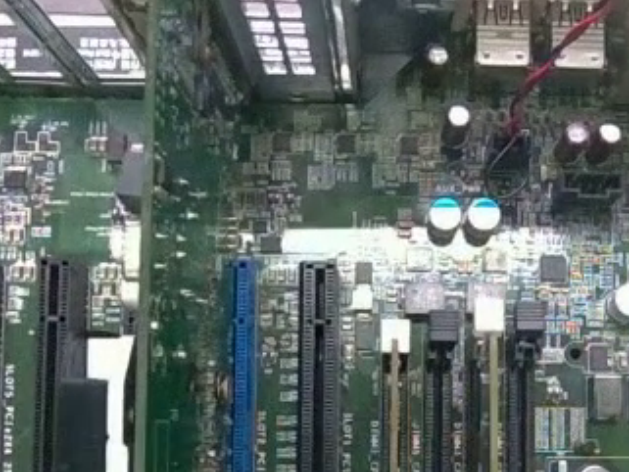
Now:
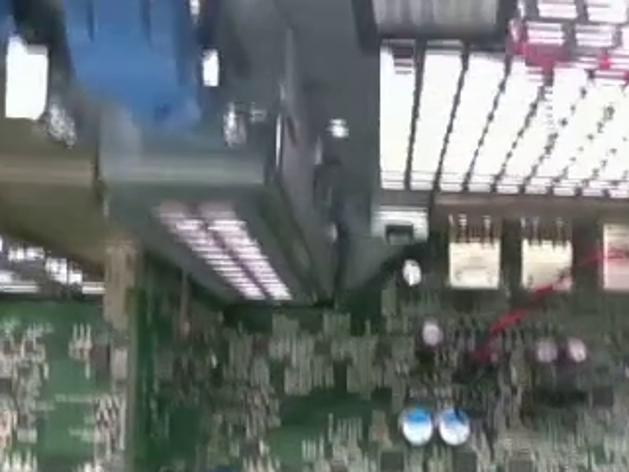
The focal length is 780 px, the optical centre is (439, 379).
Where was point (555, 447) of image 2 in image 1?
[588, 245]
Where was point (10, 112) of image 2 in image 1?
out of view
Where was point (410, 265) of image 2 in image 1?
[435, 48]
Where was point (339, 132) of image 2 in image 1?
out of view
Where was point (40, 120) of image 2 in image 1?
out of view
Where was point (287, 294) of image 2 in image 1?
[309, 66]
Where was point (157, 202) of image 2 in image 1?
out of view
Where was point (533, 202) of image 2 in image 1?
out of view
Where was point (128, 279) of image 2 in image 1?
out of view
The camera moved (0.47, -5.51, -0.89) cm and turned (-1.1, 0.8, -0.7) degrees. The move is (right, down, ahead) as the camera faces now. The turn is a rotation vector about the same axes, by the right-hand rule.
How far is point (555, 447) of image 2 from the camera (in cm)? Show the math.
Same point in image 1: (588, 245)
Lens distortion: small
Corrected for the turn = (588, 245) rotated by (1.1, -0.8, 0.7) degrees = (579, 232)
Disparity in y = 232 − 447 = -215 px
Pixels from centre = 232 − 379 = -147 px
Depth = (focal length × move down − pixels from centre × move ahead) ÷ disparity = (780 × (-5.51) − (-147) × (-0.89)) ÷ (-215) = (-4297.8 − 130.83) ÷ (-215) = -4428.63 ÷ (-215) = 20.6 cm
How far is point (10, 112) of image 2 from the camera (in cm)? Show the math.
Same point in image 1: out of view, so can't triangulate
Depth ≈ 9.2 cm
